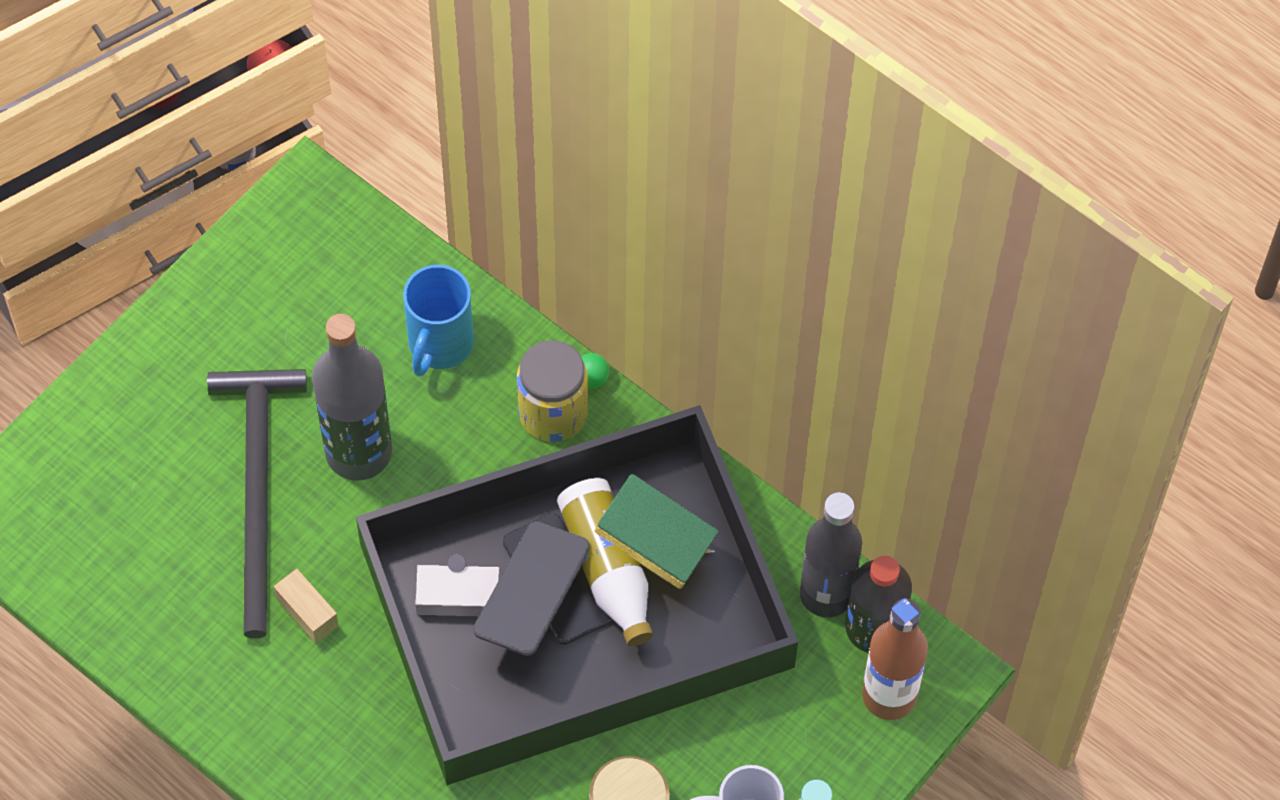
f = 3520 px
3D dist the mug near x=438, y=318 to the bottle near x=874, y=598 (meters): 0.6
farthest of point x=731, y=447 and point x=523, y=383: point x=731, y=447
distance camera to the bottle near x=874, y=598 (meters): 3.7
camera range to the mug near x=438, y=318 (meters): 4.0
direct distance point x=595, y=575–point x=731, y=447 (meters): 0.8
camera depth of point x=879, y=502 (meters): 4.4
depth at point x=655, y=534 (meters): 3.8
